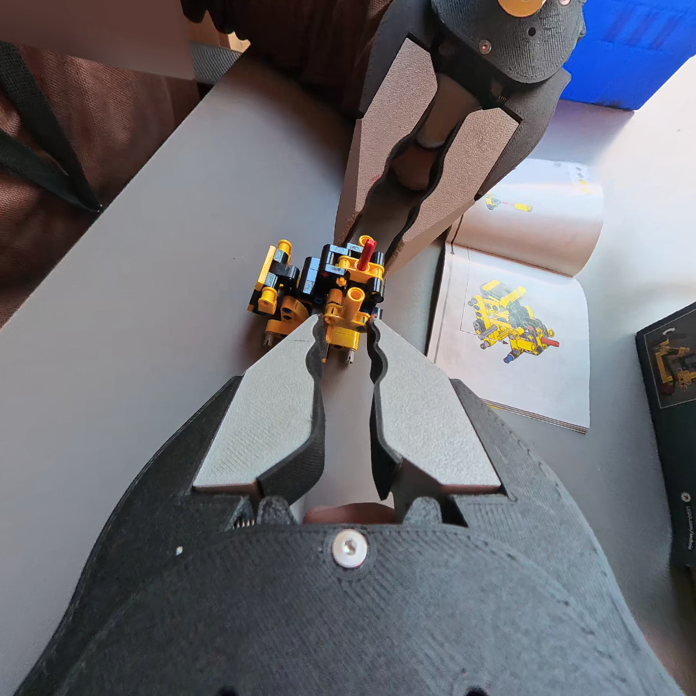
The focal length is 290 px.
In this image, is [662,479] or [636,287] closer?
[662,479]

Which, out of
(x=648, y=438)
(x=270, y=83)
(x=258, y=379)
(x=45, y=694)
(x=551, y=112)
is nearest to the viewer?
(x=45, y=694)

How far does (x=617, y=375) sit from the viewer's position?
0.190 metres

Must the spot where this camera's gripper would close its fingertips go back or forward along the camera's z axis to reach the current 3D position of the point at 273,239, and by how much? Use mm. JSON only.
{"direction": "forward", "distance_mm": 59}

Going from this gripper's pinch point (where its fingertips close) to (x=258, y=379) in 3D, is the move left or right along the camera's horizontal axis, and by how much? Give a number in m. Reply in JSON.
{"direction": "left", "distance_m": 0.028}

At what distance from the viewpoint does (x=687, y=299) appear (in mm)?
224

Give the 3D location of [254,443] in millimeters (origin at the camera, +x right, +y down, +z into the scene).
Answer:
(-23, 24, 73)

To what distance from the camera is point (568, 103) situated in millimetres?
336

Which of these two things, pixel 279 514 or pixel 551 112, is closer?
pixel 279 514

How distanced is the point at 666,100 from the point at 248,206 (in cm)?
53.0

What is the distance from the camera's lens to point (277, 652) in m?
0.039

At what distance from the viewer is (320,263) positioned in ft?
0.454

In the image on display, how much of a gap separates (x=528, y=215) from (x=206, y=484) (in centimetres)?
25.4

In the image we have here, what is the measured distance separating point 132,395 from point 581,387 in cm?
26.0

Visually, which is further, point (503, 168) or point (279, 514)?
point (503, 168)

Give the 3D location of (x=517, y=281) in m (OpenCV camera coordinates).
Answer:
(0.121, -0.048, 0.209)

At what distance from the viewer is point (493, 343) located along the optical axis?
0.616 feet

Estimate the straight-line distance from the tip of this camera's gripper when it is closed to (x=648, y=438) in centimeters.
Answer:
19.3

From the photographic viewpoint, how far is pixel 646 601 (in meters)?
0.139

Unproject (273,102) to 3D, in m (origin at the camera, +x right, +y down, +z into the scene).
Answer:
(-0.072, -0.238, 0.282)

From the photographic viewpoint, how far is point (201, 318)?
18.0 cm

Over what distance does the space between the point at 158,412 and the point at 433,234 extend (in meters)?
0.174

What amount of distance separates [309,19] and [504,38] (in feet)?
0.675

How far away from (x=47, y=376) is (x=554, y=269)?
1.094 feet

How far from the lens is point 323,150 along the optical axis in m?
0.259

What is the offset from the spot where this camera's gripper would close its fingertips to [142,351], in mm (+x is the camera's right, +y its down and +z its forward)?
(-118, 16, 15)

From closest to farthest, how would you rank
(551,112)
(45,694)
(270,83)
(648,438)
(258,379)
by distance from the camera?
(45,694) → (258,379) → (551,112) → (648,438) → (270,83)
